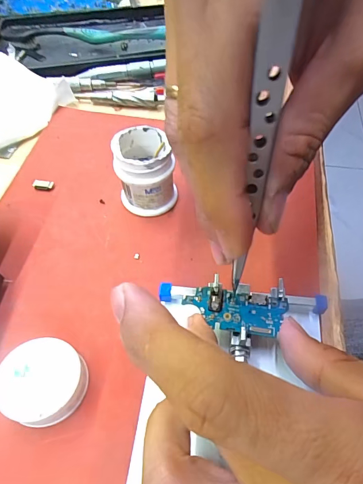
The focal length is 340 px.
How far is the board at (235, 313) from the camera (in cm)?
15.9
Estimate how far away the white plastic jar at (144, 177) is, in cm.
20.1
